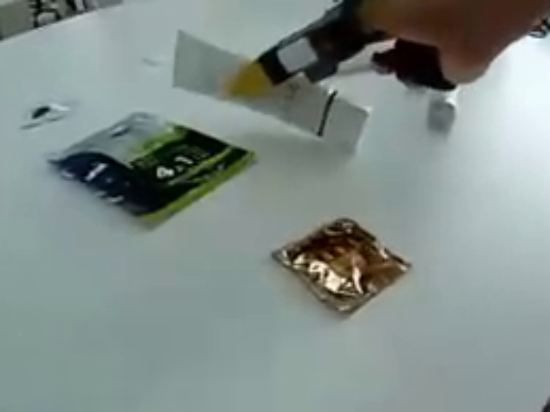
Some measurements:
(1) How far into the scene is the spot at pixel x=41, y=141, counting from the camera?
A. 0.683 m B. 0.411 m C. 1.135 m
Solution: B
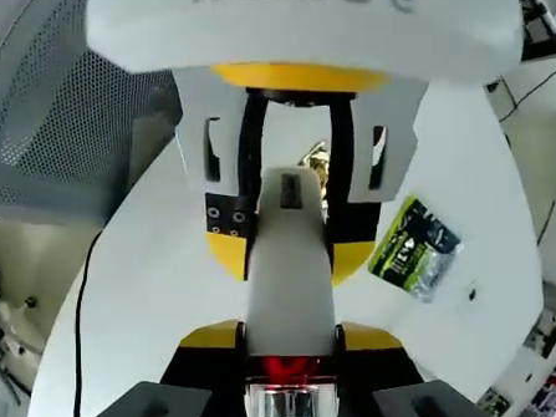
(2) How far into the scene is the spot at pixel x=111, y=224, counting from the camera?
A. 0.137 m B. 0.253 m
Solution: B
